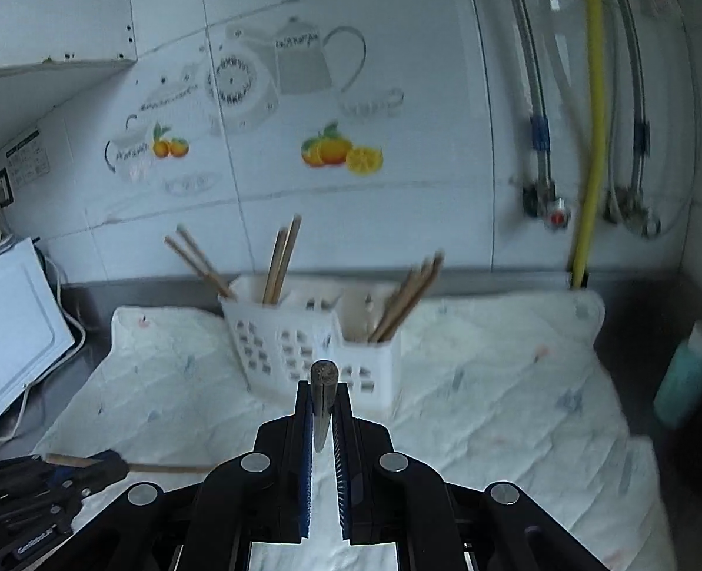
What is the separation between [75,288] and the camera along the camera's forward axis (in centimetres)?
59.5

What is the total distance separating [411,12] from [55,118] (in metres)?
0.601

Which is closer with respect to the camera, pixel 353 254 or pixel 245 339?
pixel 245 339

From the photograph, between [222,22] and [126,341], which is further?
[126,341]

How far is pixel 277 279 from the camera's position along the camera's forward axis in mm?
349

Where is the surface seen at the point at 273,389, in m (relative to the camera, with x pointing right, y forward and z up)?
(-0.091, 0.416, -0.125)

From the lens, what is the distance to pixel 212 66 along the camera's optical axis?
38.3 centimetres

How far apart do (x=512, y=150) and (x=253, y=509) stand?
43.1cm

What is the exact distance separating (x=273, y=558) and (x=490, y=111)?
1.648 ft

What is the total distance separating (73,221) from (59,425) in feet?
1.249

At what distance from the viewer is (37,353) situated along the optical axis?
482mm

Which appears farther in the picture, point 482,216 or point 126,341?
point 126,341

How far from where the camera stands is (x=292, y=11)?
33.9cm

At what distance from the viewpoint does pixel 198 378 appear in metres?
0.474

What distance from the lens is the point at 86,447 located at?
348 mm

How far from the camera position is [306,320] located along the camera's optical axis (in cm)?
34.4

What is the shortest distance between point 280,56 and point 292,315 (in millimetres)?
307

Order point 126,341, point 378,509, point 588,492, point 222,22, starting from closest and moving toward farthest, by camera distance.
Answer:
point 378,509 → point 588,492 → point 222,22 → point 126,341

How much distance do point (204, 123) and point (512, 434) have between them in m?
0.529

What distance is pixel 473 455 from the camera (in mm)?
323

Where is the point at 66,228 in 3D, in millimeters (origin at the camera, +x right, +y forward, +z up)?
(-550, 541, 121)

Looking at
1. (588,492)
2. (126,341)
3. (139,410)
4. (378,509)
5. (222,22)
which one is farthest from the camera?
(126,341)

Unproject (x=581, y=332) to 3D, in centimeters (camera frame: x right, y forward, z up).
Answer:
(31.6, 42.1, -5.9)
